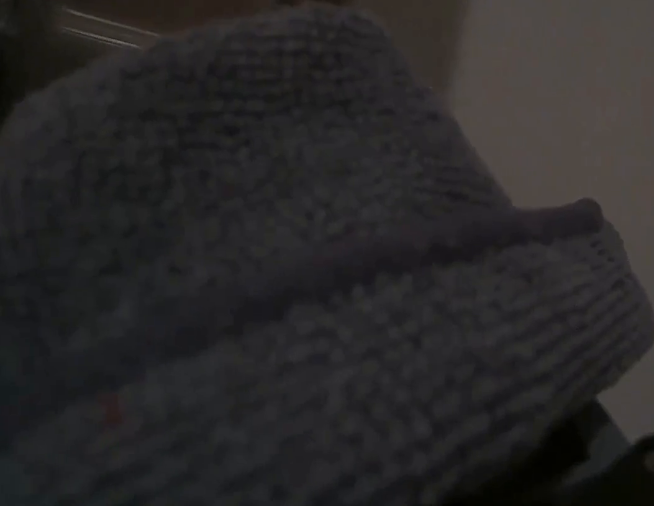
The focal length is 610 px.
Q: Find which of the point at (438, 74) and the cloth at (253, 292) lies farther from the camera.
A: The point at (438, 74)
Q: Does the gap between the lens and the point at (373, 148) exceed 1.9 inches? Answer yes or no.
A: Yes
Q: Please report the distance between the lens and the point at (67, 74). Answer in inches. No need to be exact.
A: 4 inches
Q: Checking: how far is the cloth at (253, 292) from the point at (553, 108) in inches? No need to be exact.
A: 6 inches
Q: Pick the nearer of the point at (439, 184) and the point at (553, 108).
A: The point at (439, 184)
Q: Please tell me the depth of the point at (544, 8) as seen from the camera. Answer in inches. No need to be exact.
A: 7 inches
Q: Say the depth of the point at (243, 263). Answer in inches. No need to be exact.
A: 3 inches
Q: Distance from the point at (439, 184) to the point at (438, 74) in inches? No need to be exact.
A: 4 inches
